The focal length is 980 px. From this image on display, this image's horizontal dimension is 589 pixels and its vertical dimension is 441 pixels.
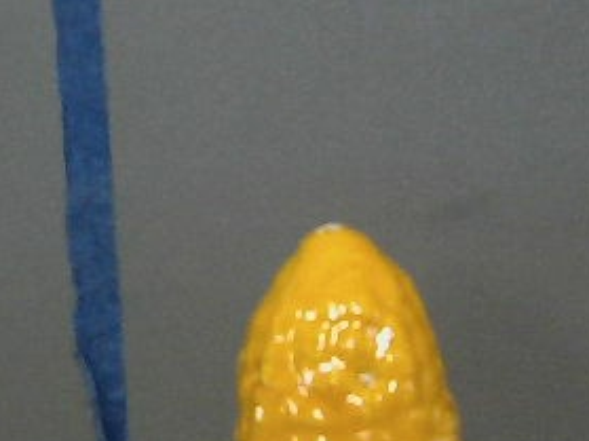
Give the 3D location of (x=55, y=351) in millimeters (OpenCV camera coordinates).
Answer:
(-48, 26, 196)

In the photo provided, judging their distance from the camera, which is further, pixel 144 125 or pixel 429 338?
pixel 144 125

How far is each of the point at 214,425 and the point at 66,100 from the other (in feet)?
0.231

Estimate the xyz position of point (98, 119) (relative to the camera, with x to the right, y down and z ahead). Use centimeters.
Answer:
(-3.9, -2.0, 19.2)

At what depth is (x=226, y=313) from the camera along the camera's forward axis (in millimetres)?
193

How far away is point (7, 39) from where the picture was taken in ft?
0.629

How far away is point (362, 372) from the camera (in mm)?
148

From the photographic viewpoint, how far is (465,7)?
18.5 cm

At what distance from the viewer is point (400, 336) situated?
15.2cm

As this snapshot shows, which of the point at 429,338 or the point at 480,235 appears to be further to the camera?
the point at 480,235

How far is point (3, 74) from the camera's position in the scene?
19.2 centimetres

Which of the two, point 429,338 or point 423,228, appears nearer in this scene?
point 429,338

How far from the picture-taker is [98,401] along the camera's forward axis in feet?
0.642

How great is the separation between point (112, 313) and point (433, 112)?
74 mm

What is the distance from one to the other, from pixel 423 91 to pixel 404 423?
0.068 m

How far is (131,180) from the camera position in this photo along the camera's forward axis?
0.630 feet

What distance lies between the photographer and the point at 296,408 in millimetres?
148

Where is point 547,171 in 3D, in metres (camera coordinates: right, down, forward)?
(0.047, -0.009, 0.186)

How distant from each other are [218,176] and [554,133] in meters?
0.064

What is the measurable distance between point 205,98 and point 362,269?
53 millimetres
